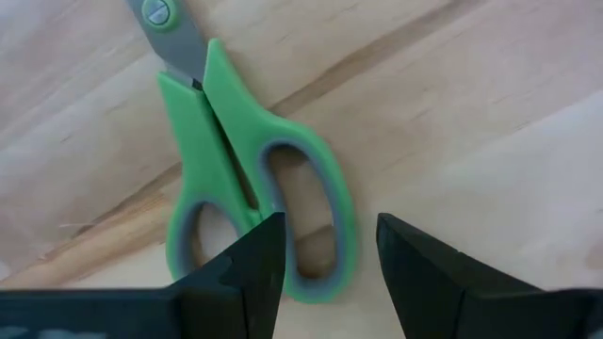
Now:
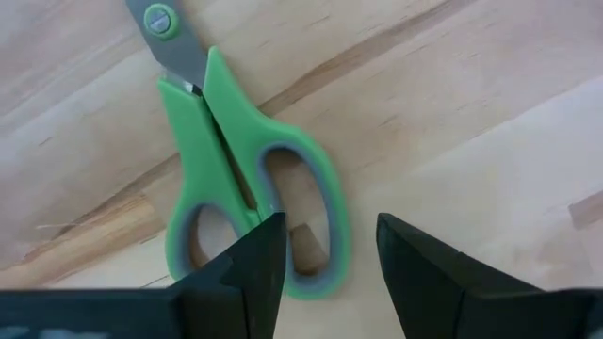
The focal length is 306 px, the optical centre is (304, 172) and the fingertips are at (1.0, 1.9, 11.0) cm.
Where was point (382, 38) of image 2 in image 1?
[414, 26]
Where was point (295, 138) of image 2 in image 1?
[299, 135]
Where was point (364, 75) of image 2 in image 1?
[388, 69]
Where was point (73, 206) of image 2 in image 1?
[93, 205]
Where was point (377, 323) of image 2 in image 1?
[384, 329]
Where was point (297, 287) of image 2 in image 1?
[301, 290]
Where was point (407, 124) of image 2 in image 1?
[427, 124]
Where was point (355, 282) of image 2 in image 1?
[360, 286]
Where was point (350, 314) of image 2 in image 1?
[354, 318]
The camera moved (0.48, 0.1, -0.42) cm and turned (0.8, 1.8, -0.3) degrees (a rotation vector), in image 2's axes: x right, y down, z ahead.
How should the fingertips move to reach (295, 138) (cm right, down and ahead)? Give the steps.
In image 1: (299, 135)
Lens distortion: small
With the camera's turn undone = (299, 135) rotated by (-0.8, -1.8, 0.3) degrees = (290, 139)
Shift in x = 290 - 295 = -5 px, too small to triangulate
Estimated depth ~ 10.8 cm
Right of the camera = (x - centre x) * depth / focal length = (295 - 304) * 10.8 / 306 = -0.3 cm
Down from the camera = (y - centre y) * depth / focal length = (138 - 172) * 10.8 / 306 = -1.2 cm
From the fingertips = (right, down, depth) - fingertips = (-0.3, -1.2, 10.8) - (1.0, 1.9, 11.0) = (-1.3, -3.1, -0.2) cm
Between the fingers? no
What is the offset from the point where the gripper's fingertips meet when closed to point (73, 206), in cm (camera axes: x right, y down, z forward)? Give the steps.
In image 1: (93, 205)
Lens distortion: small
With the camera's turn undone = (93, 205) rotated by (-0.8, -1.8, 0.3) degrees = (78, 209)
Shift in x = 78 - 73 = 5 px, too small to triangulate
Estimated depth ~ 12.9 cm
Right of the camera = (x - centre x) * depth / focal length = (73 - 304) * 12.9 / 306 = -9.7 cm
Down from the camera = (y - centre y) * depth / focal length = (206 - 172) * 12.9 / 306 = 1.4 cm
From the fingertips = (right, down, depth) - fingertips = (-9.7, 1.4, 12.9) - (1.0, 1.9, 11.0) = (-10.7, -0.5, 1.9) cm
Between the fingers? no
